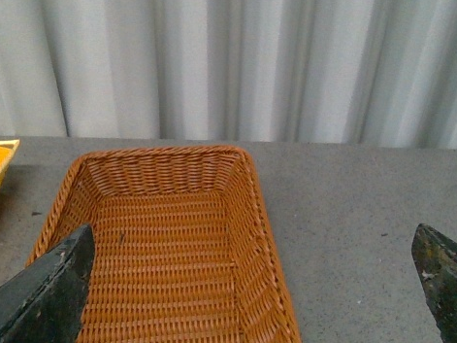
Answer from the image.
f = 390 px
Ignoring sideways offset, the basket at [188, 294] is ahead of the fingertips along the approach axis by 19.2 centimeters.
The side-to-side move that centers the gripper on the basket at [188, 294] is 3.5 centimeters left.
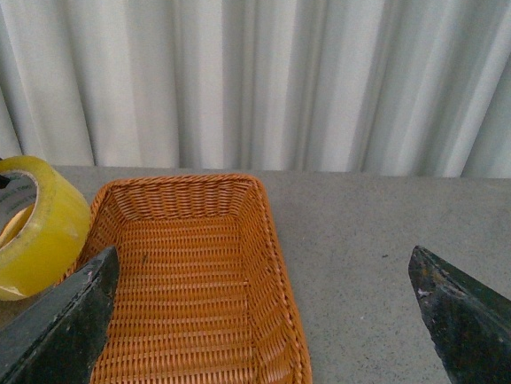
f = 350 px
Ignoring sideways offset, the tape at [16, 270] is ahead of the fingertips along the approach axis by 10.2 centimeters.
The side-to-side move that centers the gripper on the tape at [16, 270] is 15.6 centimeters left.
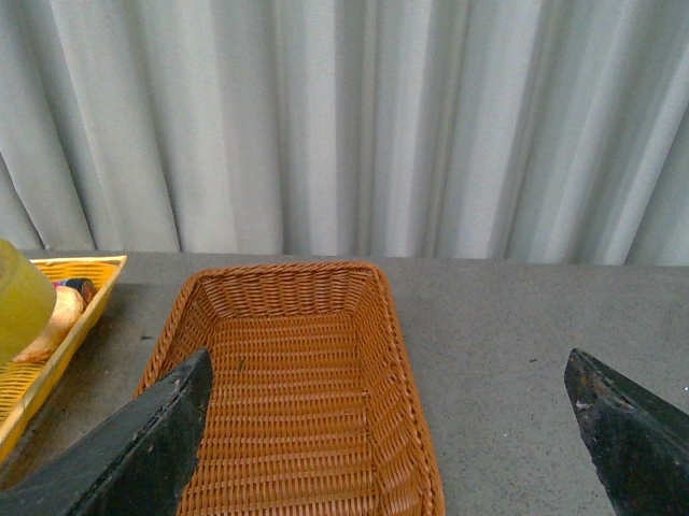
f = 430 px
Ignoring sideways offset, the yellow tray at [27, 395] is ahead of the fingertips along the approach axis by 19.2 centimeters.
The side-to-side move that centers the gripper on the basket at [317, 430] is 3.4 centimeters left.
